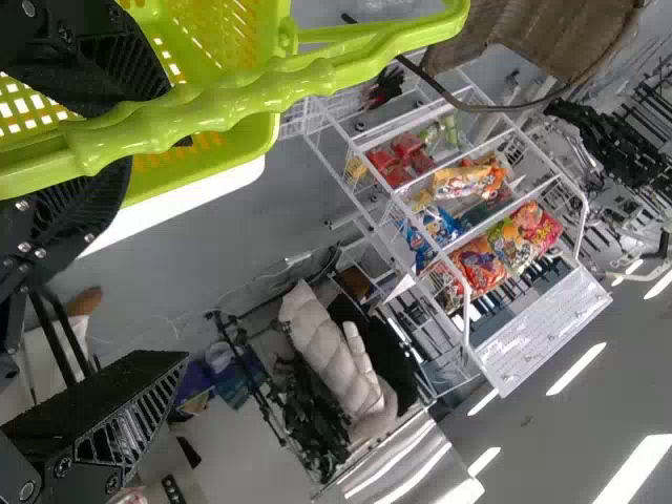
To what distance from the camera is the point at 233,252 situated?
2699mm

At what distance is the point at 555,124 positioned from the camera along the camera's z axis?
396.5cm

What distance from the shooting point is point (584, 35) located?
4.662 ft

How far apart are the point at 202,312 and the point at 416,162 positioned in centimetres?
210.0

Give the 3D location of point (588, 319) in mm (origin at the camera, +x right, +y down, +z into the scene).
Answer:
(1053, 298, 1701)

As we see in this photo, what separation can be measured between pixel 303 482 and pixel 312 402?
3.353 feet

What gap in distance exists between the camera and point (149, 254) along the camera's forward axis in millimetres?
2193

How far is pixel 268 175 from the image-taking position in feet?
7.46

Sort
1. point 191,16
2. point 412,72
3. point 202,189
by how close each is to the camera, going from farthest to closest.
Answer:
point 412,72 → point 202,189 → point 191,16

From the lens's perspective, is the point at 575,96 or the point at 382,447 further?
the point at 575,96

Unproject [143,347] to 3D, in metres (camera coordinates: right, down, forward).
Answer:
(-1.401, 0.724, 2.996)

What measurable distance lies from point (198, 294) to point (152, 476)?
147.5 cm

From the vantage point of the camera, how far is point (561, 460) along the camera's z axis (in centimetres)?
407.5

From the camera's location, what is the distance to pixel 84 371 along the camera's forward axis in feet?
5.88

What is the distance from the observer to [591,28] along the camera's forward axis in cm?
139.9

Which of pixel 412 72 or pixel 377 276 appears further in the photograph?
pixel 377 276

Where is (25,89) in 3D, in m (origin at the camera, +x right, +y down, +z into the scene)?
(-0.265, -0.136, 0.350)

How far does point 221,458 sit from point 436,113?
3.71 m

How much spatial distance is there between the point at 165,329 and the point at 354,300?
1673 mm

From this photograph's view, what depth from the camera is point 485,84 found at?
111.45 inches

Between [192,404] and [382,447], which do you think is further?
[192,404]

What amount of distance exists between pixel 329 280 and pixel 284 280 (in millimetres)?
652

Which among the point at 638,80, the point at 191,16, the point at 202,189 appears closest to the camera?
the point at 191,16
